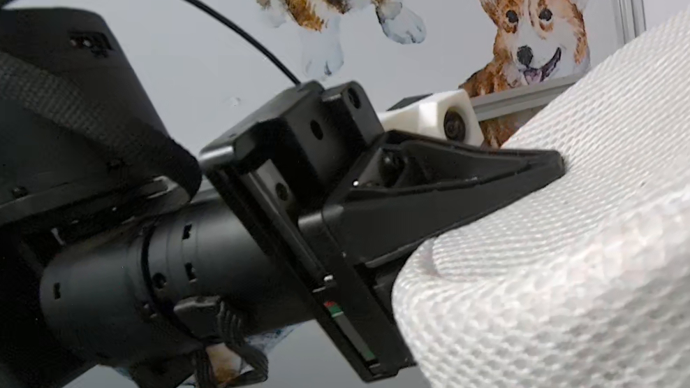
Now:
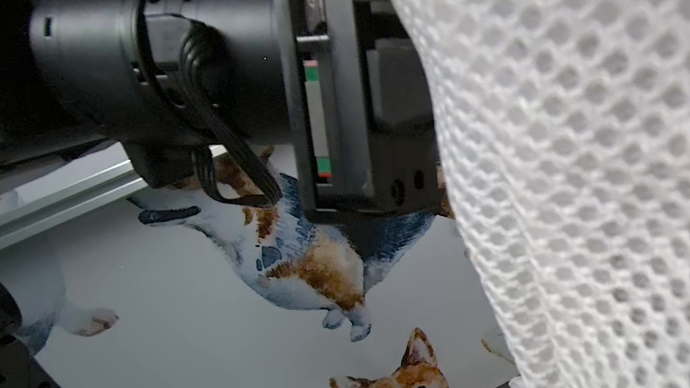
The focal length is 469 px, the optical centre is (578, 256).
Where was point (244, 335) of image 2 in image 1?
out of view
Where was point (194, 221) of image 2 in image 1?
hidden
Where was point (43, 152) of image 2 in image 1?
moved
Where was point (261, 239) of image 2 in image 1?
hidden
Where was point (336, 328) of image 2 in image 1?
out of view
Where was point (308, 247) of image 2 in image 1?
hidden
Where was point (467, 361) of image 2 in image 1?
out of view
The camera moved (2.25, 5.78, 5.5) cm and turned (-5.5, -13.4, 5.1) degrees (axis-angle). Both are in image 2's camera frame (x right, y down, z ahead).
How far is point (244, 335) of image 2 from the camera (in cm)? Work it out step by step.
Same point in image 1: out of view, so can't triangulate
Estimated depth ~ 61.5 cm
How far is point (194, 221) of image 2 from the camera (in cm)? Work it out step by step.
Same point in image 1: hidden, so can't triangulate
Estimated depth ~ 56.3 cm
